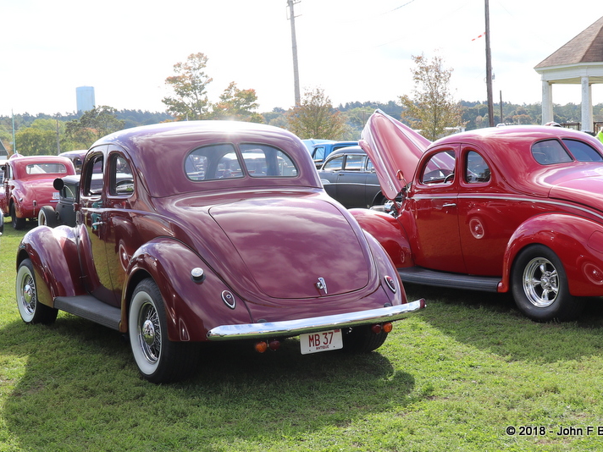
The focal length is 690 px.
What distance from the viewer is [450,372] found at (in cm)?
526

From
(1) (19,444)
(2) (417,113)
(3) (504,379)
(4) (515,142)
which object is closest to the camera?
(1) (19,444)

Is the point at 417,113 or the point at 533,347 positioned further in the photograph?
the point at 417,113

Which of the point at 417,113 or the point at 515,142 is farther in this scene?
the point at 417,113

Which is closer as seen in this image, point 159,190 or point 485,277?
point 159,190

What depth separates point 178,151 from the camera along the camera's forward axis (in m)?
5.78

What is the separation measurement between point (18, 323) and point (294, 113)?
3911 centimetres

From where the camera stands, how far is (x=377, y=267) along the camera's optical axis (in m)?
5.28

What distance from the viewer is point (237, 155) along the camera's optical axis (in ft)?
19.5

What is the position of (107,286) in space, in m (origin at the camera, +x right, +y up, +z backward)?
(-1.74, -0.54, -6.21)

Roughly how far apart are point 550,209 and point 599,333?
1250mm

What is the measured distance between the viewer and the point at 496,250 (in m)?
7.19

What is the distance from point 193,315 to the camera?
4624 millimetres

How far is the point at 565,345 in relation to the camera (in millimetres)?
5708

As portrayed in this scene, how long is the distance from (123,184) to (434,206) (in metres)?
3.62

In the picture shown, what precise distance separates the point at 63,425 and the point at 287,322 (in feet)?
5.16

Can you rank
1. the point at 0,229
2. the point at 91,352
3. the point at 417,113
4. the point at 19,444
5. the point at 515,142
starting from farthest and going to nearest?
the point at 417,113, the point at 0,229, the point at 515,142, the point at 91,352, the point at 19,444

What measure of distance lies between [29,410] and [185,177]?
2.12 m

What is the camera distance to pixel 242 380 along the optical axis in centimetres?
516

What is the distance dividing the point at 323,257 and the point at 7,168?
1609 cm

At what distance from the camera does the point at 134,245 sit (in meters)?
5.61

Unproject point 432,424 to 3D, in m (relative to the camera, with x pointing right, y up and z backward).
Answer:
(0.80, -1.21, -4.21)

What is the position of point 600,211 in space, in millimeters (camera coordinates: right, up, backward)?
(2691, 133, -6184)
